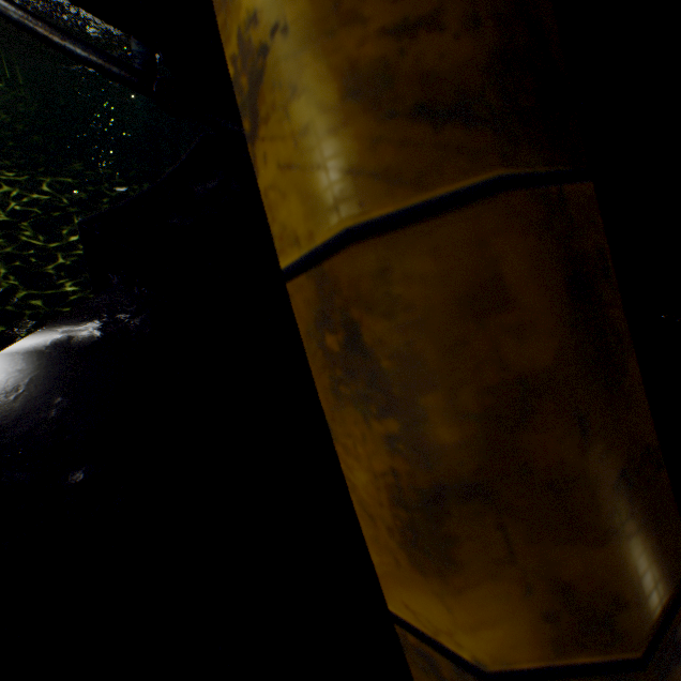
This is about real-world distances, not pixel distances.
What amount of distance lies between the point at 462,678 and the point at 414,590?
103mm

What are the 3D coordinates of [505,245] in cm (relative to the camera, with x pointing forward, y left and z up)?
(32, -15, 9)

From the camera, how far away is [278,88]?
0.38 m

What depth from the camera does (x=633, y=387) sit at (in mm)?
380

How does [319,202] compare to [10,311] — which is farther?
[10,311]

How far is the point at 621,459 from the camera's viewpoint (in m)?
0.36

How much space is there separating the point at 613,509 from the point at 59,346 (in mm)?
2582

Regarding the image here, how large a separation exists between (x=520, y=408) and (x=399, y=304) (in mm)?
153

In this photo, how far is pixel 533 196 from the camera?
33cm

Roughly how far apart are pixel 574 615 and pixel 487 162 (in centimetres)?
45

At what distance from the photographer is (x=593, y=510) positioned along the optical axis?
327mm

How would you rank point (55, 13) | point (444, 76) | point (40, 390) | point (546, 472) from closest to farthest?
point (444, 76) < point (546, 472) < point (40, 390) < point (55, 13)

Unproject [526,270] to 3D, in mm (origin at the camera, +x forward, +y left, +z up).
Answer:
(314, -171, 64)

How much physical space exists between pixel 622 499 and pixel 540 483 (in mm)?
98

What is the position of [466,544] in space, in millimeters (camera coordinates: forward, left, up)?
(355, -130, -211)

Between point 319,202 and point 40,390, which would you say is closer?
point 319,202

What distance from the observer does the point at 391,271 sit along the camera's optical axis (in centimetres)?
34

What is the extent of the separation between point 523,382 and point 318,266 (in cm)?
25

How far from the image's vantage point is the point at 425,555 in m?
0.39

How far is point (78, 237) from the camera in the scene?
9.59 m

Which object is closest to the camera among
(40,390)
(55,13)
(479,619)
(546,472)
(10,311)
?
(546,472)

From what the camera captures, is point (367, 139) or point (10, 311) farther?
point (10, 311)

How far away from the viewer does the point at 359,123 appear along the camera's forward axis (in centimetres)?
33
